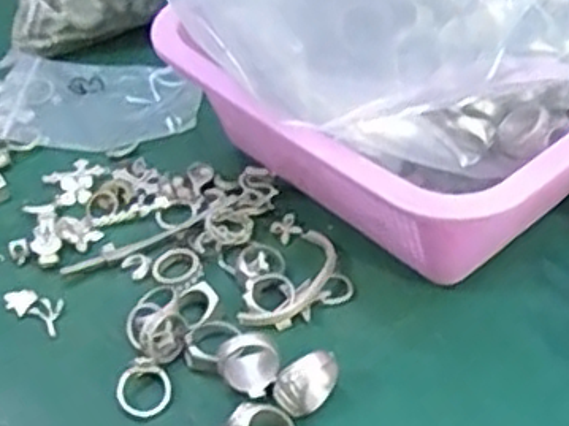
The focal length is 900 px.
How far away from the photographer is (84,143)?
51.5 cm

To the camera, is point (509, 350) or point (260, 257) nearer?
point (509, 350)

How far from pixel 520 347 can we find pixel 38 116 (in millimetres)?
306

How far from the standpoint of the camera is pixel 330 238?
1.479 ft

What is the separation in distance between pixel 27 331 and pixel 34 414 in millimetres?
48

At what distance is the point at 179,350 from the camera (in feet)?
1.308

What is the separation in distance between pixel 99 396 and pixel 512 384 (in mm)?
176

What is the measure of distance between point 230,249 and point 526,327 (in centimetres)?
14.5

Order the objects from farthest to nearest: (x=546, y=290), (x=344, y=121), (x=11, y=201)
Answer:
1. (x=11, y=201)
2. (x=546, y=290)
3. (x=344, y=121)

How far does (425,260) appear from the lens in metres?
0.407

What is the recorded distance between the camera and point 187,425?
37.8 cm

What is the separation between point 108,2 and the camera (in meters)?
0.560

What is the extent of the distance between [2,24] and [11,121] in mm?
114

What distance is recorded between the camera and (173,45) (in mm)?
448

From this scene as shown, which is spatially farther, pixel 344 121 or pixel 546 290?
pixel 546 290

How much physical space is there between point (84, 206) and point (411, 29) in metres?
0.191

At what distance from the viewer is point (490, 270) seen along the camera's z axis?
1.406ft

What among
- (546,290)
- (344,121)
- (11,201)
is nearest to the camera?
(344,121)

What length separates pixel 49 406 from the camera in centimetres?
38.6

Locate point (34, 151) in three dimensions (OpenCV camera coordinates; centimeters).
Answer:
(-14.0, -3.5, 50.9)

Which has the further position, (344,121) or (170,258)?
(170,258)

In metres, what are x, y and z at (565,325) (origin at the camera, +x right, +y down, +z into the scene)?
(0.125, 0.050, 0.401)

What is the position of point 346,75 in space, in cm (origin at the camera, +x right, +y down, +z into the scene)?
(2.6, -5.8, 38.3)
